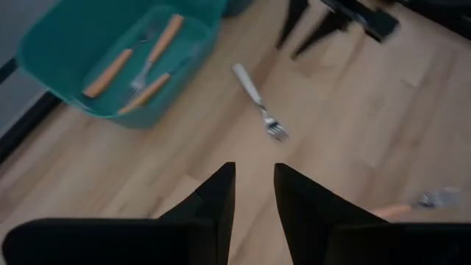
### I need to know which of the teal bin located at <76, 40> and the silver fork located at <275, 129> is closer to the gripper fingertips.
silver fork

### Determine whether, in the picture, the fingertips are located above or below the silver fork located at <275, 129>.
below

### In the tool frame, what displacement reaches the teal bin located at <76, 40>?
26.1 cm to the left, 6.8 cm up, 29.7 cm forward

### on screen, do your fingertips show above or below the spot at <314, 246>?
above

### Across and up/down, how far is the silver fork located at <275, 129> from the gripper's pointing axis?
5.6 cm to the right, 7.9 cm down

